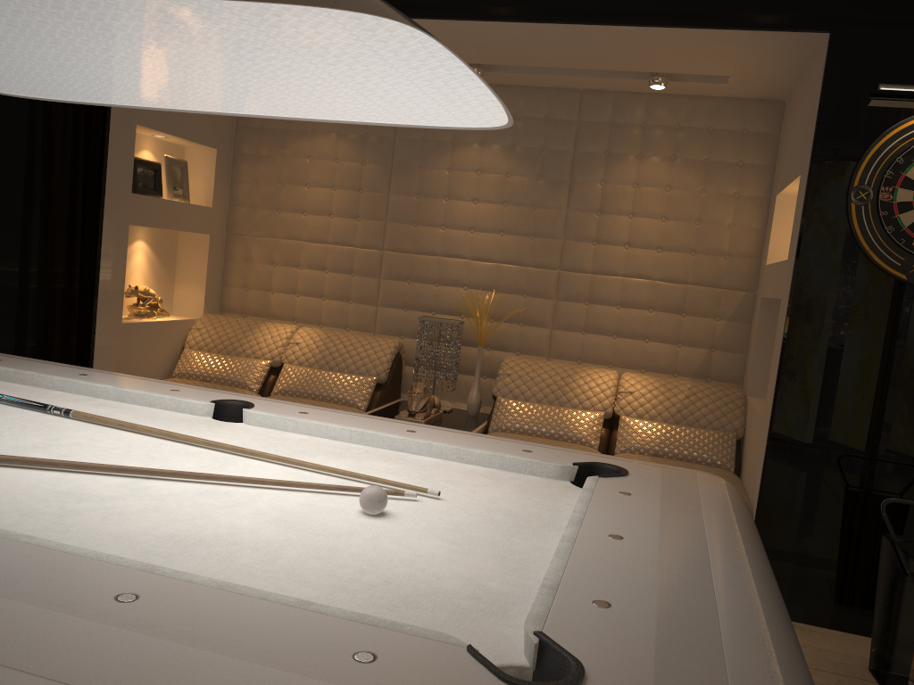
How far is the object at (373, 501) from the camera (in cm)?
156.9
